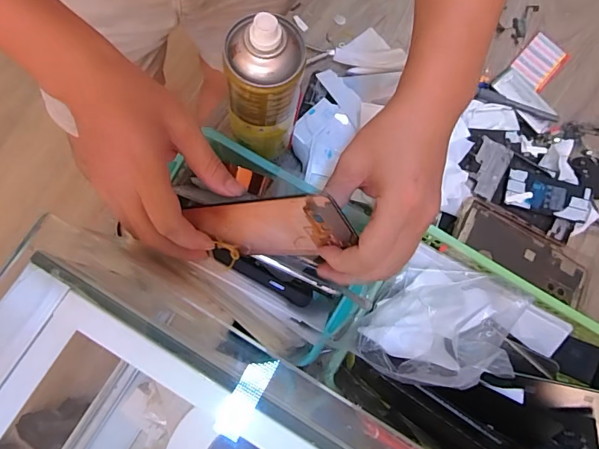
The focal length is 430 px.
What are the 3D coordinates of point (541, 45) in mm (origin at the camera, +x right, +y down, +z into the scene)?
(321, -238, 589)

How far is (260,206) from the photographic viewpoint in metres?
0.328

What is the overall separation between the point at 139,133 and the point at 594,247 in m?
0.536

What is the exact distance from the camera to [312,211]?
310 millimetres

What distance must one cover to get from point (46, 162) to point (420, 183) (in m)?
1.291

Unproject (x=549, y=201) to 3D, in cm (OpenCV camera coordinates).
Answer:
(29.0, -2.7, 51.6)

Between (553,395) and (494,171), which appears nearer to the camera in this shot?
(553,395)

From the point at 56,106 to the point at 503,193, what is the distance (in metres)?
0.664

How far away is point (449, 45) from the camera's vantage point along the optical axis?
319mm

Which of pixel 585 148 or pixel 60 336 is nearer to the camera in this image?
pixel 60 336

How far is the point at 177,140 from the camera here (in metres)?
0.315

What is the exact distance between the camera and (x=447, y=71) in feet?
1.051

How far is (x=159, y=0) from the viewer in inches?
18.56

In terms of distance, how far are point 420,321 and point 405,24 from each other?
1.274ft

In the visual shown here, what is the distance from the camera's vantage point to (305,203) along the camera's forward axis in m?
0.308

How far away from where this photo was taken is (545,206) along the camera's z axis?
51.6 centimetres

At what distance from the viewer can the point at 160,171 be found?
0.991 ft

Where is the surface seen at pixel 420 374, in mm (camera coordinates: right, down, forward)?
(93, 116, 338)

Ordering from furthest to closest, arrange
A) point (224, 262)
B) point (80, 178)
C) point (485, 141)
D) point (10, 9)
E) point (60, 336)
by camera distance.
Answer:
point (80, 178) → point (485, 141) → point (224, 262) → point (10, 9) → point (60, 336)

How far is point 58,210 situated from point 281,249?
1.100 m

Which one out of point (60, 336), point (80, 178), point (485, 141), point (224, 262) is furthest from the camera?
point (80, 178)

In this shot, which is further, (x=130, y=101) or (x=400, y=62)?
(x=400, y=62)

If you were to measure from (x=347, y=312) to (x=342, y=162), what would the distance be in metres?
0.157
